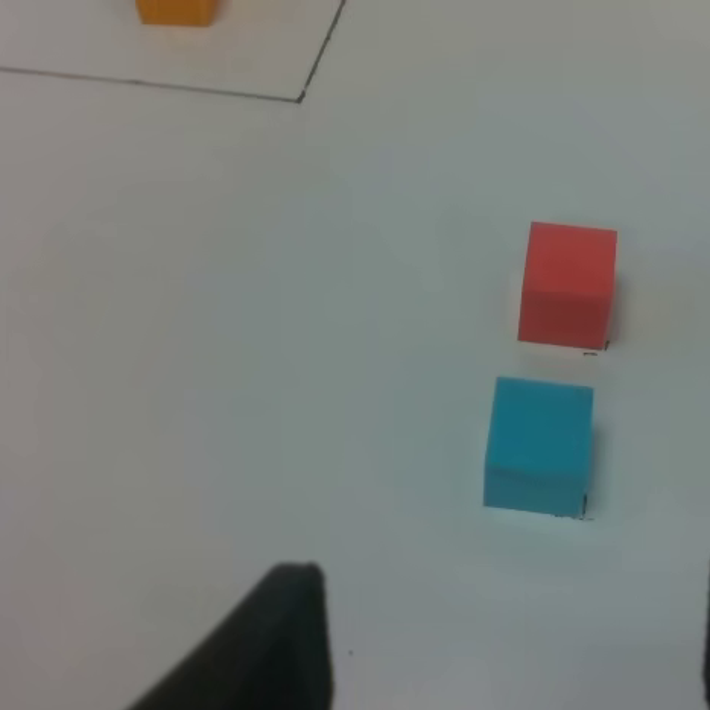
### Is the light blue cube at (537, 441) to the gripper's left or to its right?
From what I can see, right.

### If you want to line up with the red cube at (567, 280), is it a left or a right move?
From what I can see, right.

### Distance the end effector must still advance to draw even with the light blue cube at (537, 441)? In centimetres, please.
About 22.9 cm, forward only.

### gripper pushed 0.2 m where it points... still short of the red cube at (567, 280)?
Yes

